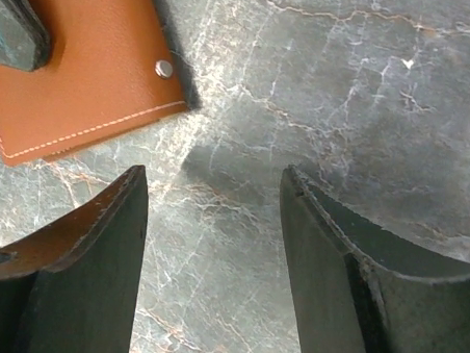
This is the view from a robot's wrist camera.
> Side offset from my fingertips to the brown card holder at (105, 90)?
38 mm to the left
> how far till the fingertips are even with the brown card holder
27 mm
